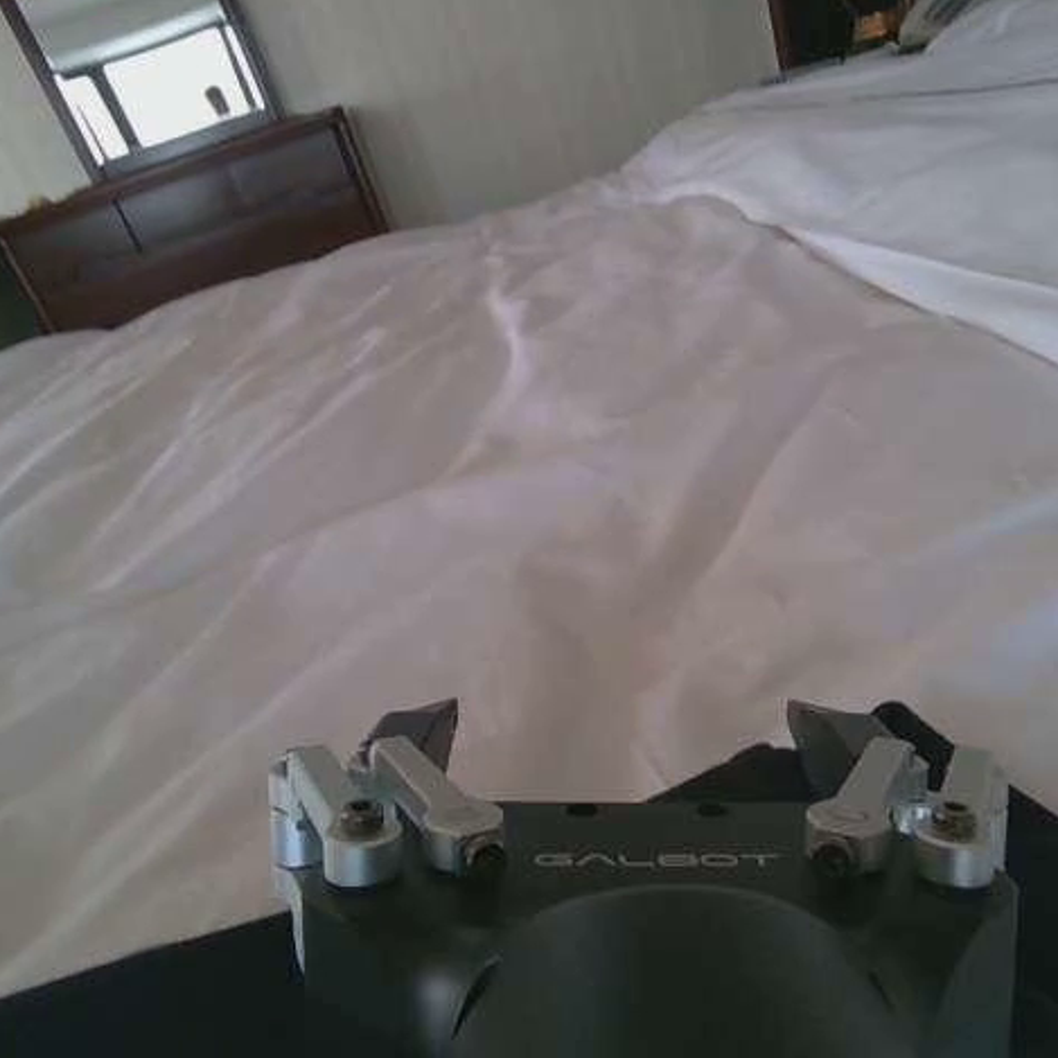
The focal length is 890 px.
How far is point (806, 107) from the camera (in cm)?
91.3
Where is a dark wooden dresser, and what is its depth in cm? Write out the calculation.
Pixel: (280, 195)
Opposite edges: (22, 283), (363, 166)
Size in the image = √((363 - 22)² + (283 - 166)²) = 361 px
Actual size ≈ 110.3 cm
Depth = focal length × actual size / size in the image = 890 × 110.3 / 361 = 271.9 cm
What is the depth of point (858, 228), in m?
0.58
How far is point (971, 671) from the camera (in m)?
0.25
